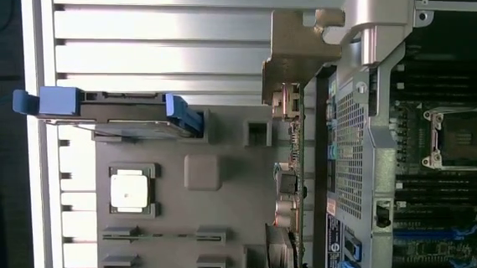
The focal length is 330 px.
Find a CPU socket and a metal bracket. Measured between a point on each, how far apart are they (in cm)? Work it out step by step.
CPU socket: at (464, 134), depth ≈ 39.2 cm
Metal bracket: at (300, 50), depth ≈ 11.6 cm
Offset in the image plane ≈ 22.5 cm
Depth offset = 39.2 - 11.6 = 27.6 cm
Total distance = sqrt(offset in the image plane^2 + depth offset^2) = sqrt(22.5^2 + 27.6^2) = 35.6 cm
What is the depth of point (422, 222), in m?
0.399
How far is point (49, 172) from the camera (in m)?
0.401
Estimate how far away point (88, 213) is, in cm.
40.7
